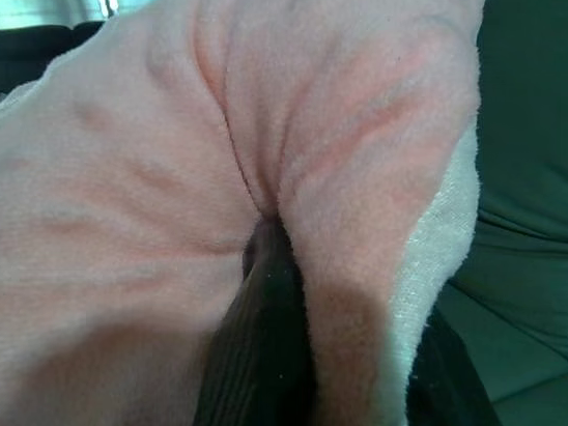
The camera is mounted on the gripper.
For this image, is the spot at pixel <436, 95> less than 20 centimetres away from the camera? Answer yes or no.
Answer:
yes
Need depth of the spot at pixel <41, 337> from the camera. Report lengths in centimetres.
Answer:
8.1 centimetres
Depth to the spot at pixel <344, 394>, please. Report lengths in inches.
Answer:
2.4 inches
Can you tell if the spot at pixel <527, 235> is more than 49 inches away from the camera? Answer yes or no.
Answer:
no
